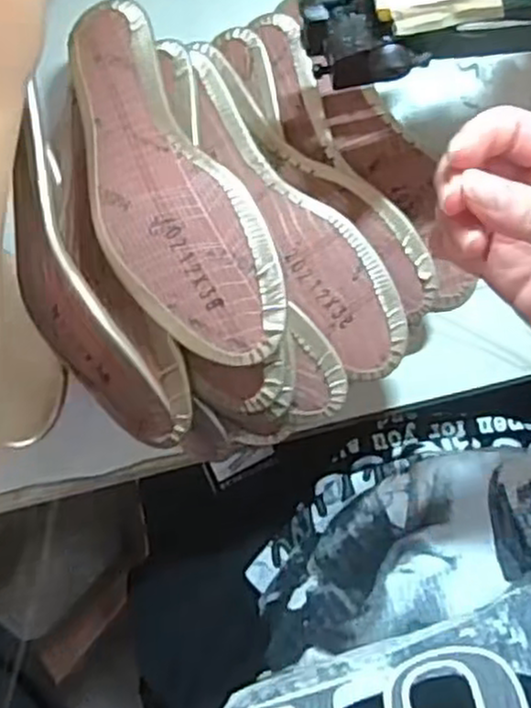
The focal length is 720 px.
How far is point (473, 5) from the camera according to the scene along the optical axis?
0.976 ft

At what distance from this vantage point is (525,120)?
0.867ft

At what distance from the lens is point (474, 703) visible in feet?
0.826

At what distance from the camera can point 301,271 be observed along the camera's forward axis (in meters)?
0.411

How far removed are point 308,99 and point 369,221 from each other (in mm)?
101

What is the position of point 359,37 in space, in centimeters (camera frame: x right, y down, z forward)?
(4.4, -14.9, 31.6)

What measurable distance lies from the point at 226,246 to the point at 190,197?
32mm

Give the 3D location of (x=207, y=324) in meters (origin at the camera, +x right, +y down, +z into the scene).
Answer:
(-0.028, -0.019, 0.384)

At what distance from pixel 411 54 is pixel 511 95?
0.183 metres

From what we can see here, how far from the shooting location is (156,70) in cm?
40.3

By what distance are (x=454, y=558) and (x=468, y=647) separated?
0.090 m

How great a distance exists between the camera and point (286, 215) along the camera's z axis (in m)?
0.407

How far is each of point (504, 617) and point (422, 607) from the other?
0.227ft

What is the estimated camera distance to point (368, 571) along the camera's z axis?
388mm

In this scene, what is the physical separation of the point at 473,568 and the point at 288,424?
15.9 centimetres

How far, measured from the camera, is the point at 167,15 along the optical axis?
479 millimetres

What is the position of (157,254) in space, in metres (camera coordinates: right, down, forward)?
(-0.054, -0.054, 0.380)

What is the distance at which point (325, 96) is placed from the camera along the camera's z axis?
457 millimetres
